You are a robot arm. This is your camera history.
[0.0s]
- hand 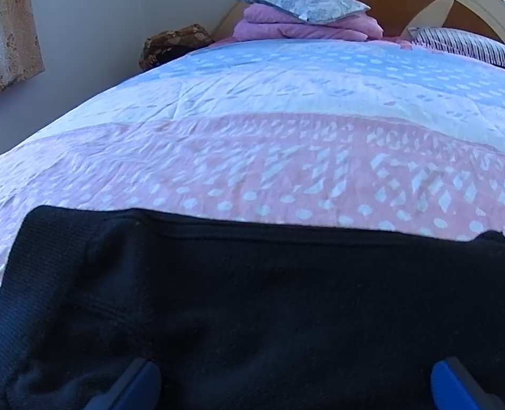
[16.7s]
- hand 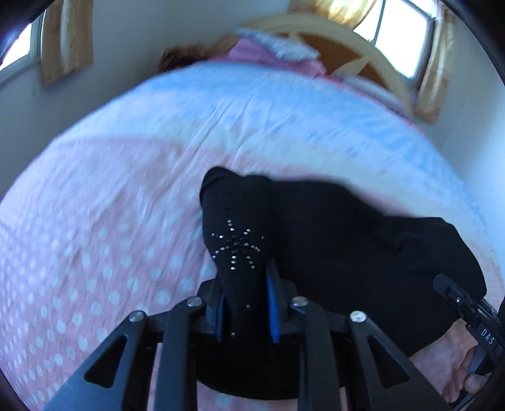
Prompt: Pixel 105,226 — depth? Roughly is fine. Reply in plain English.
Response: Roughly 135 mm from the viewpoint.

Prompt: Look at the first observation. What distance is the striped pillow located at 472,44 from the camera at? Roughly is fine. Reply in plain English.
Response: Around 1063 mm.

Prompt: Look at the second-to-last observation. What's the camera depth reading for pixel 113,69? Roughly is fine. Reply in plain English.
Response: Maybe 1546 mm.

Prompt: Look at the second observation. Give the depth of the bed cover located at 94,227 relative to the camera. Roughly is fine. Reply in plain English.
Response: Maybe 131 mm.

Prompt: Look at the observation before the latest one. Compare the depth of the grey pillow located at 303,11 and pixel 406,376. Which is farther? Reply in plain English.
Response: The grey pillow located at 303,11.

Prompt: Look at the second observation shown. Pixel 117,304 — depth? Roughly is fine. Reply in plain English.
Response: That's 101 mm.

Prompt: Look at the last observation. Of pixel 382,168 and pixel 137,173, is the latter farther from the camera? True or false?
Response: False.

